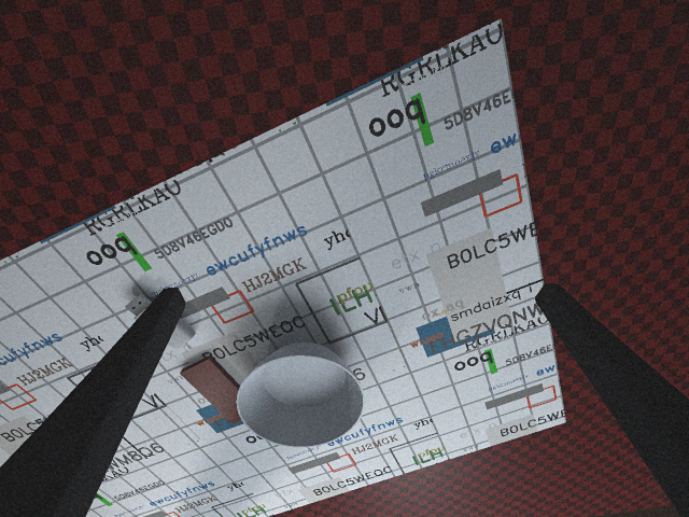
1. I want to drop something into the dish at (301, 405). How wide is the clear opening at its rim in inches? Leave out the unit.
3.4
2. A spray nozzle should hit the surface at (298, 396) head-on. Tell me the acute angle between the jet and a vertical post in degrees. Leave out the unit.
0
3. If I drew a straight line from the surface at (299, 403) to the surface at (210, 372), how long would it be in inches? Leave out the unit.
2.9
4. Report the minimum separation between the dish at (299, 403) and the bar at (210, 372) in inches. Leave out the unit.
0.6
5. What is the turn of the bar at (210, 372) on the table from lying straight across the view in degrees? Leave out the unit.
62
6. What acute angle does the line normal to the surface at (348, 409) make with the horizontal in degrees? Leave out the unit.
24
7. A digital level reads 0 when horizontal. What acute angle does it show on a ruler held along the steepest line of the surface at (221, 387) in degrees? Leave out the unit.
0
